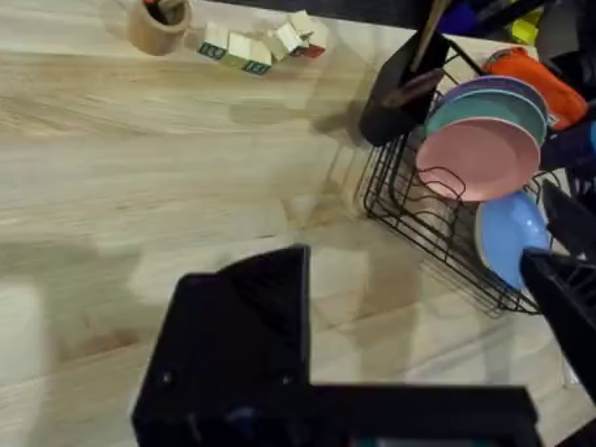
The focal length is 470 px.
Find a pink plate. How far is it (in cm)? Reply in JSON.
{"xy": [477, 158], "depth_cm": 72.6}
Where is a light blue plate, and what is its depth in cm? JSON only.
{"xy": [510, 219], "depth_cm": 82.3}
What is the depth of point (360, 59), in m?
0.75
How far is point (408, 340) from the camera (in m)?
0.70
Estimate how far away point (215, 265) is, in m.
0.56
